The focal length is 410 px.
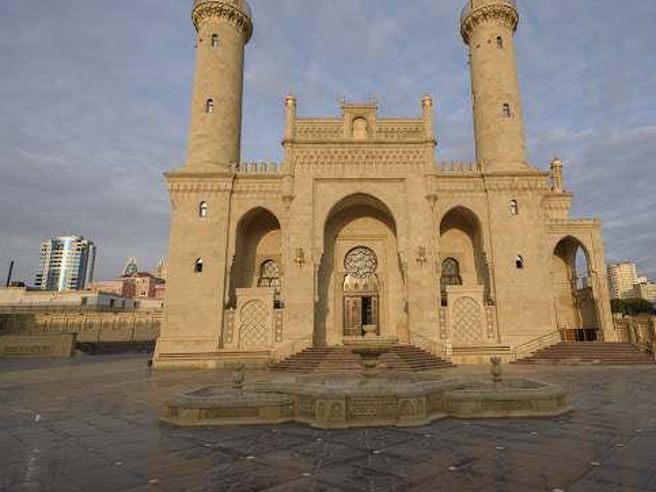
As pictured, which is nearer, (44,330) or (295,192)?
(295,192)

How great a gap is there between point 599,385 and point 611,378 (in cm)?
211

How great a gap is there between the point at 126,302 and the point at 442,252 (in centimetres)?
6040

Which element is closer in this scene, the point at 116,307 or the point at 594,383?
the point at 594,383

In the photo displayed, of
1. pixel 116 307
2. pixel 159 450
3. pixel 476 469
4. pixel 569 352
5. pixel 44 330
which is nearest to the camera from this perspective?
pixel 476 469

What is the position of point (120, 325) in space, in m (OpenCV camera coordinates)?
(-22.85, 8.78, 47.48)

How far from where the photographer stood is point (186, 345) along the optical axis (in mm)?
21683

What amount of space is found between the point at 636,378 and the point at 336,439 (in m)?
12.2

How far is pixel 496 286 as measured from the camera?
21.4 metres

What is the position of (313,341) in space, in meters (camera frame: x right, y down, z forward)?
(-0.73, 5.05, 21.65)

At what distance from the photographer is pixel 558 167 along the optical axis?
27.4m

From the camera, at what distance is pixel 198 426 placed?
8.06 meters

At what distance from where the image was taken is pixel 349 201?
78.7 feet

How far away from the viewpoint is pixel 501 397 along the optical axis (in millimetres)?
8095

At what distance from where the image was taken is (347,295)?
78.8 feet

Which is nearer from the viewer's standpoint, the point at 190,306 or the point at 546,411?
the point at 546,411

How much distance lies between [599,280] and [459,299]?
9189mm

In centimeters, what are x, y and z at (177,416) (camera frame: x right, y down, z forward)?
(-289, 330, 821)

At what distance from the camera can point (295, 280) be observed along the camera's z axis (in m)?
21.8

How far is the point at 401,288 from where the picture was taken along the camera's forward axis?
2355 centimetres

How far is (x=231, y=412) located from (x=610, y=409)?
795cm

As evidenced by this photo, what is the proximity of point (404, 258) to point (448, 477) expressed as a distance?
17402mm

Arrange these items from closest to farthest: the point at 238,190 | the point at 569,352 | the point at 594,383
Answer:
the point at 594,383 < the point at 569,352 < the point at 238,190
